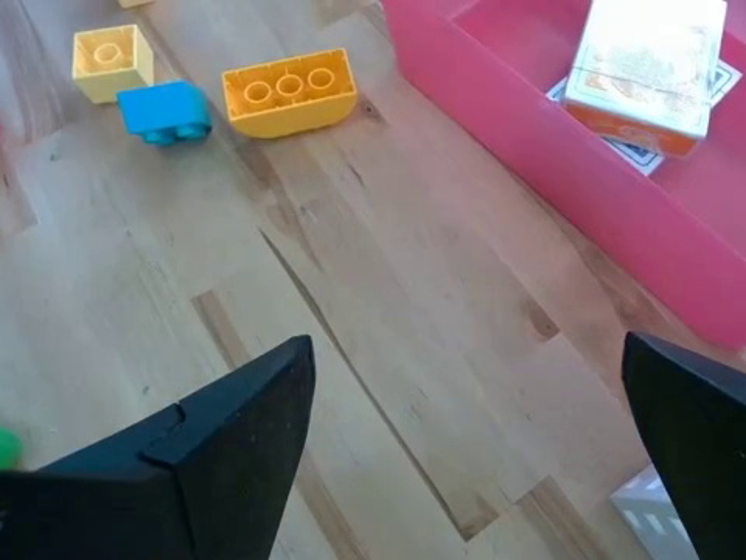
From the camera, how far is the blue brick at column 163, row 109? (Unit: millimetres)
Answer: 237 millimetres
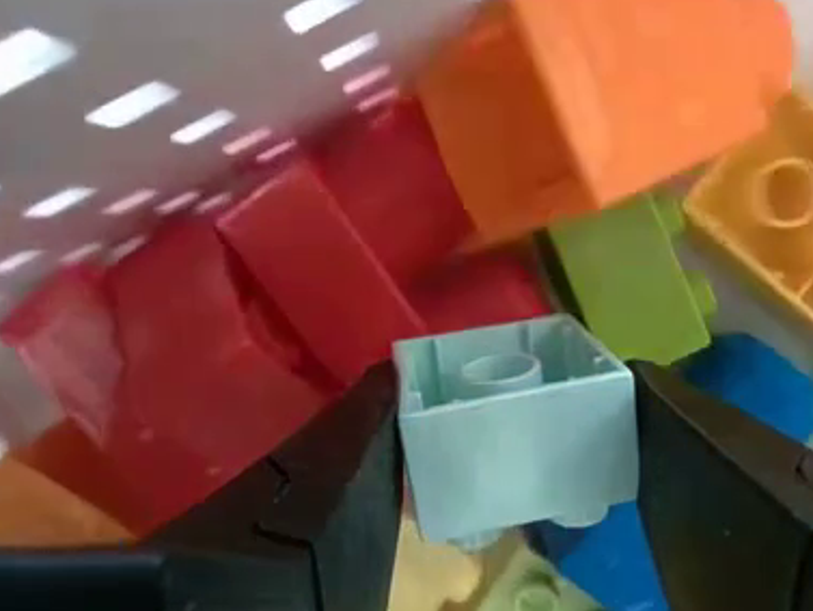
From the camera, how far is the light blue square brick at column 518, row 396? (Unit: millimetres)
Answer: 92 millimetres
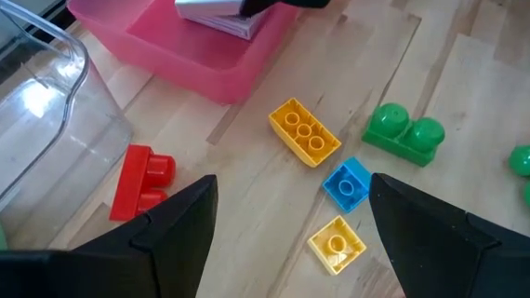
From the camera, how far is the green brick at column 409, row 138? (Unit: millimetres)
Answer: 264 millimetres
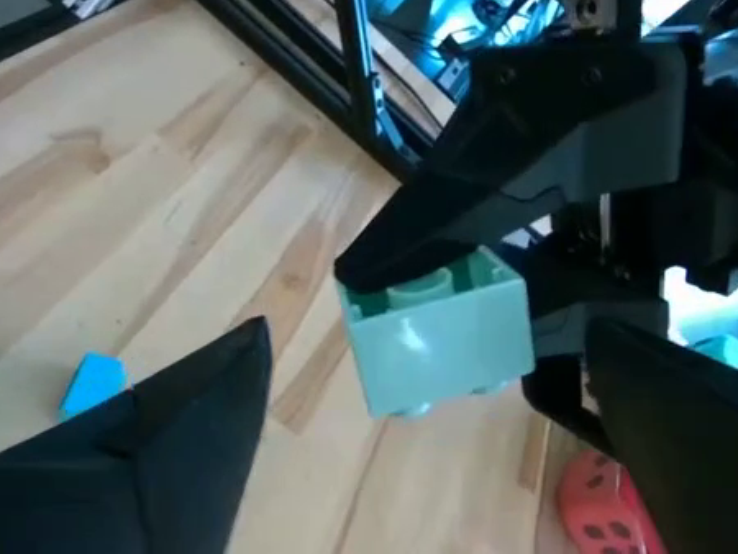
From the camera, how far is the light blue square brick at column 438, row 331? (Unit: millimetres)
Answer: 94 millimetres
